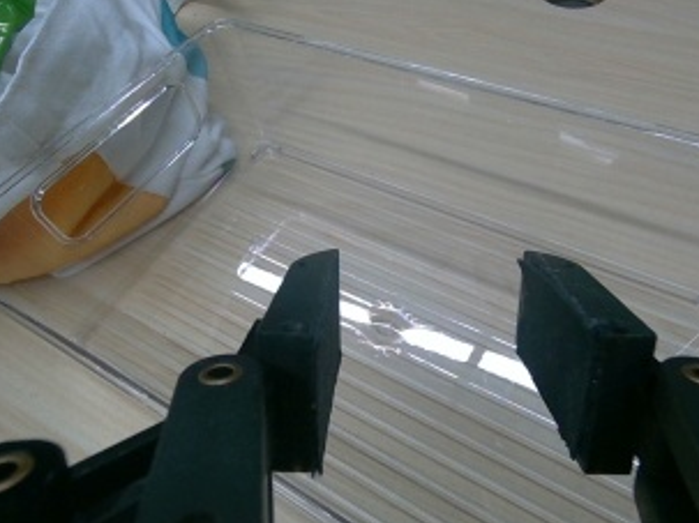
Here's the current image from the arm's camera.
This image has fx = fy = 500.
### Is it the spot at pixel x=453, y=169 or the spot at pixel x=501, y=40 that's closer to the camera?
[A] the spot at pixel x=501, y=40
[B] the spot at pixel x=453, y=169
[B]

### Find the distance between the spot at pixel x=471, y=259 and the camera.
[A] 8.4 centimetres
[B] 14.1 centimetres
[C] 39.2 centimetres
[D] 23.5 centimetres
[D]

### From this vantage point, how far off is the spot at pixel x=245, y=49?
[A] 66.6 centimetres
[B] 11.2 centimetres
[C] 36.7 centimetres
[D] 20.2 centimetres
[C]

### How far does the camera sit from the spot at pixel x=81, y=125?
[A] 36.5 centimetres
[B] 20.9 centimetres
[B]

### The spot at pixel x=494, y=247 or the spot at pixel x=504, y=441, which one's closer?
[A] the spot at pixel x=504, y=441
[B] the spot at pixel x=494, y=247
[A]

